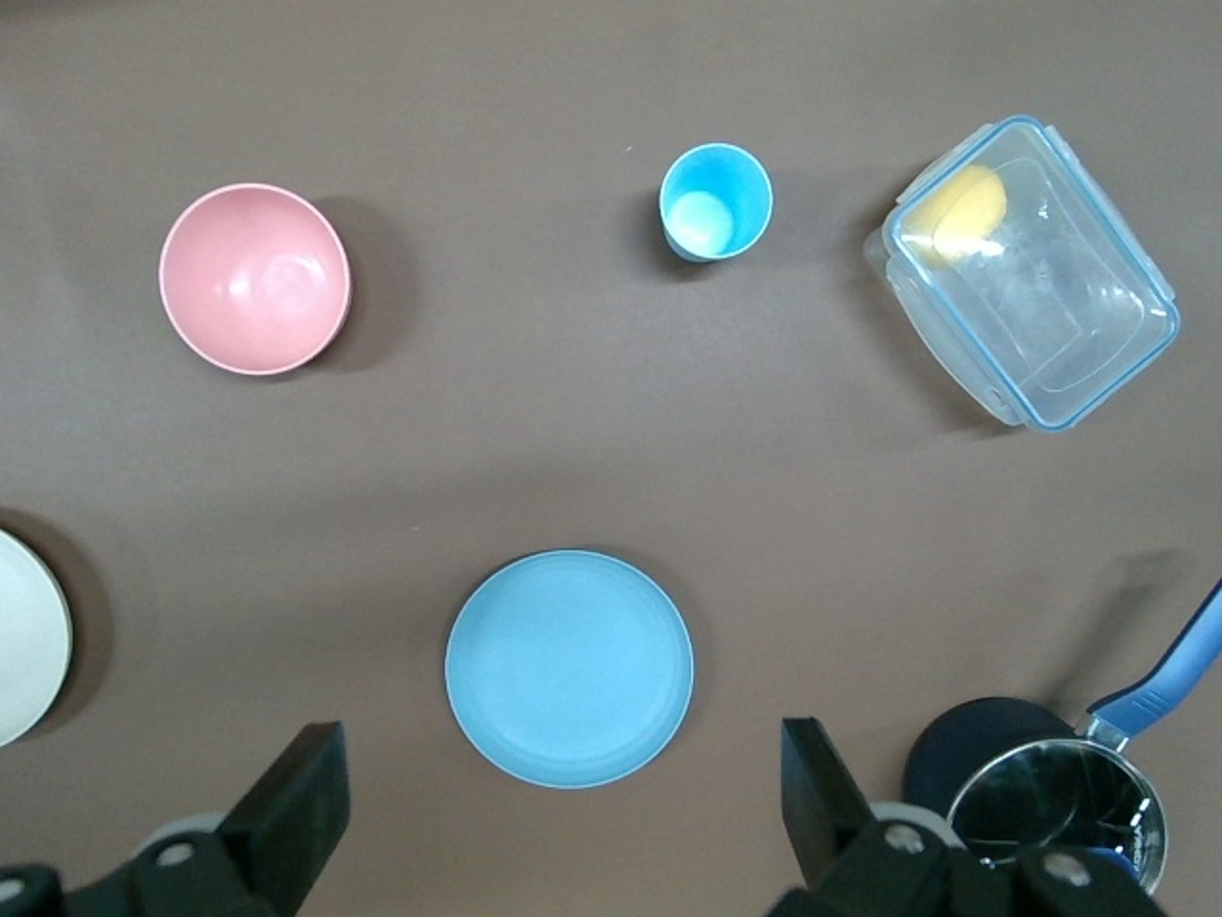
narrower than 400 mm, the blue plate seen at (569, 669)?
yes
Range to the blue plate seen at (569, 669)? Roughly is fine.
610 mm, roughly.
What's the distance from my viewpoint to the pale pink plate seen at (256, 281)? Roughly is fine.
It's roughly 559 mm from the lens.
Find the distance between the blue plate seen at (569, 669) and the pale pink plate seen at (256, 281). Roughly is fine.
Roughly 392 mm.
